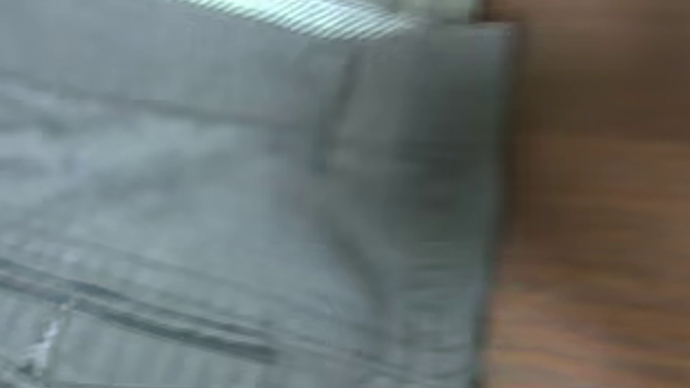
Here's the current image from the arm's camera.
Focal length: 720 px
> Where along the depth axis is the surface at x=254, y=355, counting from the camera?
21.8 centimetres
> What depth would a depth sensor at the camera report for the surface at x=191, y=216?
23.4 centimetres
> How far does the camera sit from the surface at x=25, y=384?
22.7 centimetres
